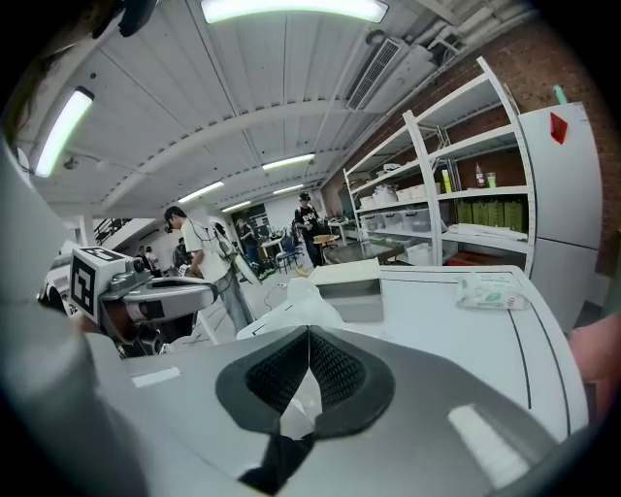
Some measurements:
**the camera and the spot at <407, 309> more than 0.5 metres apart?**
No.

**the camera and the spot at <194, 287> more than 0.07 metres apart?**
Yes.

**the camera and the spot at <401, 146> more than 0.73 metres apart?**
Yes.

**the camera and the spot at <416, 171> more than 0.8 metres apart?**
Yes.

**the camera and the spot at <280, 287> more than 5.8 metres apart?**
No.

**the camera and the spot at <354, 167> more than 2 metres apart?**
Yes.

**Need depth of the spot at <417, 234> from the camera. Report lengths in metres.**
1.62 metres.

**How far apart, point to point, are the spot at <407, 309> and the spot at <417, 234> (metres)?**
1.74 metres.

